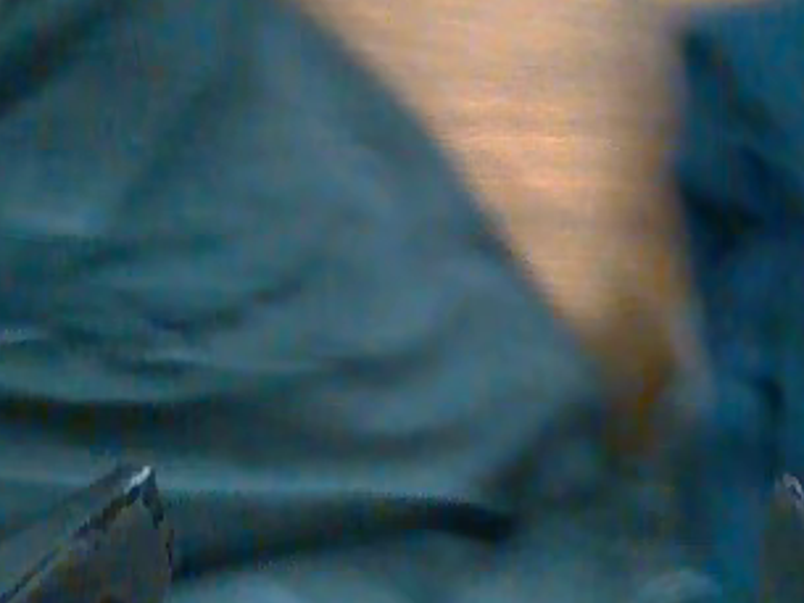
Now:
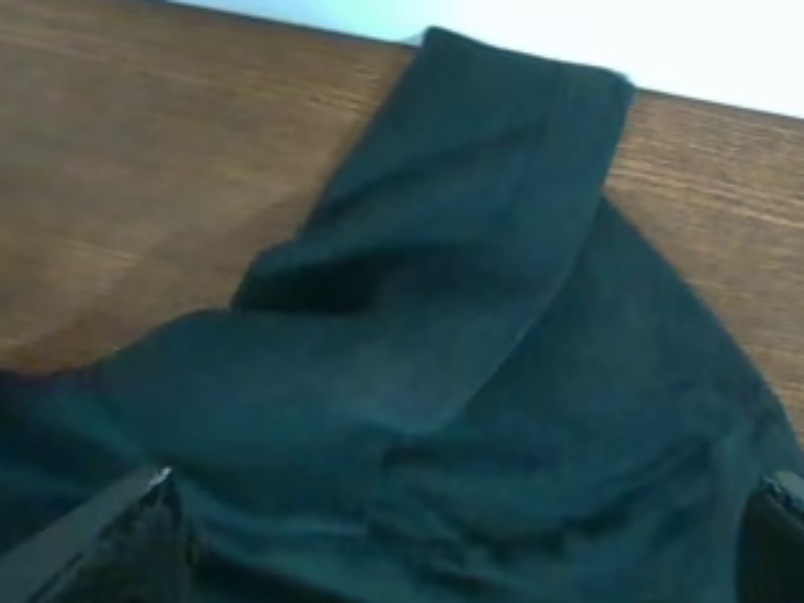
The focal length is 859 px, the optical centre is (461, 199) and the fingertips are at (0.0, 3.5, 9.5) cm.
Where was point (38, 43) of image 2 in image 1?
out of view
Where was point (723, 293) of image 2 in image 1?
[396, 54]
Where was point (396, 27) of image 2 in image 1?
out of view
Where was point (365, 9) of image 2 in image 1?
out of view
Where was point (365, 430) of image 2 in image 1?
[40, 242]
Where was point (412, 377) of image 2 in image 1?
[79, 185]
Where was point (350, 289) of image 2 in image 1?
[13, 111]
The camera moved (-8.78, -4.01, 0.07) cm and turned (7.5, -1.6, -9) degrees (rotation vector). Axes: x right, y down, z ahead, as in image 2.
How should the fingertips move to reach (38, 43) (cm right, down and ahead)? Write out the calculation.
Match in image 1: out of view, so can't triangulate
Estimated depth ≈ 29.4 cm
Right of the camera = (x - centre x) · depth / focal length = (38 - 461) · 29.4 / 859 = -14.5 cm
Down from the camera = (y - centre y) · depth / focal length = (43 - 199) · 29.4 / 859 = -5.3 cm
From the fingertips = (right, down, depth) - fingertips = (-14.5, -5.3, 29.4) - (0.0, 3.5, 9.5) = (-14.5, -8.8, 19.9) cm
If I closed now, would that point be between the fingertips? no
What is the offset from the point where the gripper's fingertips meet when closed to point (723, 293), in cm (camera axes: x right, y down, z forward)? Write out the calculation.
Match in image 1: (396, 54)
Lens distortion: small
With the camera's turn undone = (396, 54) rotated by (-7.5, 1.6, 9) degrees = (435, 161)
Shift in x = 435 - 723 = -288 px
Pixels from centre = 435 - 461 = -26 px
Depth = (focal length · move right - pixels from centre · move ahead) / shift = (859 · (-8.78) - (-26) · 0.07) / (-288) = (-7542.02 - (-1.82)) / (-288) = -7540.2 / (-288) = 26.2 cm
Right of the camera = (x - centre x) · depth / focal length = (723 - 461) · 26.2 / 859 = 8.0 cm
Down from the camera = (y - centre y) · depth / focal length = (293 - 199) · 26.2 / 859 = 2.9 cm
From the fingertips = (right, down, depth) - fingertips = (8.0, 2.9, 26.2) - (0.0, 3.5, 9.5) = (8.0, -0.6, 16.7) cm
If I closed now, would that point be between the fingertips? no
